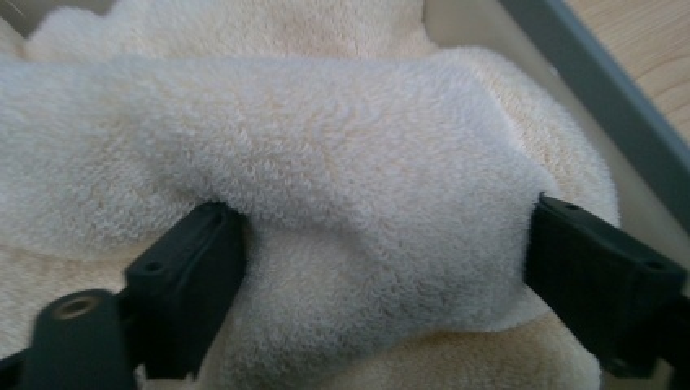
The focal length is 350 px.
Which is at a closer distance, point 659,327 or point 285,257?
point 659,327

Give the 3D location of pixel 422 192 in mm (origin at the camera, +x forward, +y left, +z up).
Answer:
(80, -17, 1)

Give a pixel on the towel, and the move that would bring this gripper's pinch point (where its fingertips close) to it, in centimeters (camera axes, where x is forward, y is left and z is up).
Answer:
(342, 163), offset (-3.4, 1.0, 1.5)

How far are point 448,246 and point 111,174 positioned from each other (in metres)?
0.08

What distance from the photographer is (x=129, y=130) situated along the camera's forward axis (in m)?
0.08

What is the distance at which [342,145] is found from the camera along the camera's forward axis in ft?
0.27

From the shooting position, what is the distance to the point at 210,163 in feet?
0.27

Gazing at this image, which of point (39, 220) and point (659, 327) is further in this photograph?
point (39, 220)

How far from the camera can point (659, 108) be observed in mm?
188

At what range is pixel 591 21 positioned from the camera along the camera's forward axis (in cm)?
19.9

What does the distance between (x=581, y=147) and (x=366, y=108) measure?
0.215 ft

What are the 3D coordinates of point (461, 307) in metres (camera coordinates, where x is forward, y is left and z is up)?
(0.086, -0.028, -0.027)

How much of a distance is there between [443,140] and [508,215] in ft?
0.08

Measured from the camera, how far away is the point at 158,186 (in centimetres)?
8.4

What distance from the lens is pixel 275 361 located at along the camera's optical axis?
82 mm

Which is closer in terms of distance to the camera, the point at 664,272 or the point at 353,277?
the point at 664,272

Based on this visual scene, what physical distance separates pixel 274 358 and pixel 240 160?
4.7 centimetres

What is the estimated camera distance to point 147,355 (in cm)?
6.1
